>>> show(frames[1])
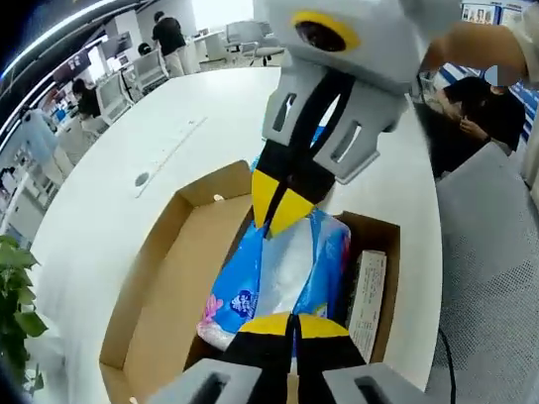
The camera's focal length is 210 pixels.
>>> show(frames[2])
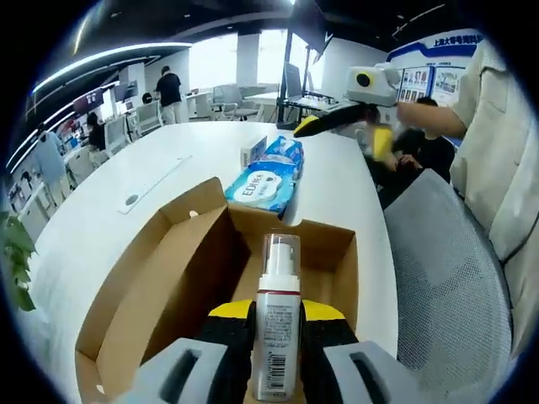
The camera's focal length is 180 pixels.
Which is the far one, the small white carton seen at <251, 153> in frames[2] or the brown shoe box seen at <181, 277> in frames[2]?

the small white carton

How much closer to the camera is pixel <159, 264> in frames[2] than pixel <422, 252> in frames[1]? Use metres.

0.059 meters

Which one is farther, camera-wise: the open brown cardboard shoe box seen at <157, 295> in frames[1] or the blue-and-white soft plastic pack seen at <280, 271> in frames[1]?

the open brown cardboard shoe box

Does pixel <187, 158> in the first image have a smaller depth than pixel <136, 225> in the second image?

no

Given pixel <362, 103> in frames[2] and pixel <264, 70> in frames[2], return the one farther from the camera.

pixel <264, 70> in frames[2]

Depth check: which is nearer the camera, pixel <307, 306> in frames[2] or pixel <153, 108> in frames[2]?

pixel <307, 306> in frames[2]

